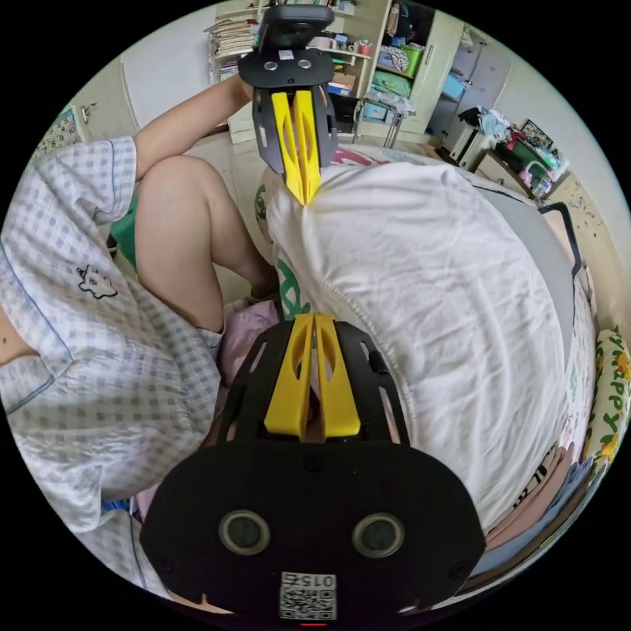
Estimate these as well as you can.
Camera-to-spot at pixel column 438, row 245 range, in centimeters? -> 14.6 centimeters
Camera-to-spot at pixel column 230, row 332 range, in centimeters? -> 41.9 centimeters
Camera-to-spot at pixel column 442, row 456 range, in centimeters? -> 11.3 centimeters
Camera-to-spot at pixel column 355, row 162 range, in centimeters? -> 17.4 centimeters
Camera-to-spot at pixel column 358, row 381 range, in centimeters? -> 7.6 centimeters
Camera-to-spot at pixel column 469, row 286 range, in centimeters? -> 13.7 centimeters
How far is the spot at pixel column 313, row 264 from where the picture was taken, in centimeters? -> 16.2 centimeters
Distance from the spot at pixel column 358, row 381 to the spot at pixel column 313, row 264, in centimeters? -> 11.8 centimeters
